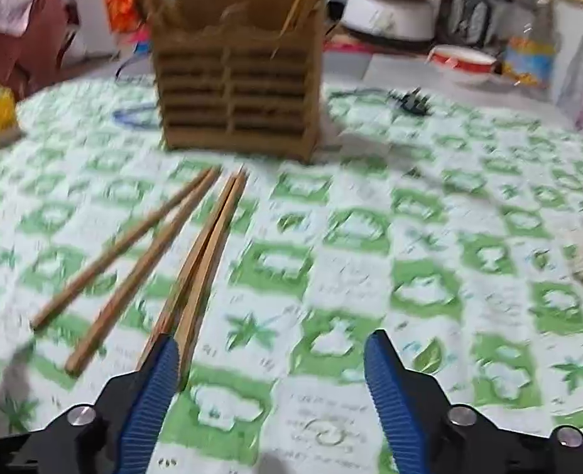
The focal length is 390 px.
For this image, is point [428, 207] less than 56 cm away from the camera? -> yes
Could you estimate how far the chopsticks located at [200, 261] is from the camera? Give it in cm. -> Roughly 23.1 cm from the viewpoint.
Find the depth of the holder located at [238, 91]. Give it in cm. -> Around 31.0 cm.
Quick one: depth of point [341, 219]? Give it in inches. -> Point [341, 219] sits about 10.5 in away.
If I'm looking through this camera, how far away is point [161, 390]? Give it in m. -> The depth is 0.096 m.
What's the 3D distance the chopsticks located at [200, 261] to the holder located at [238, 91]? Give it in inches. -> It comes to 6.3 in.
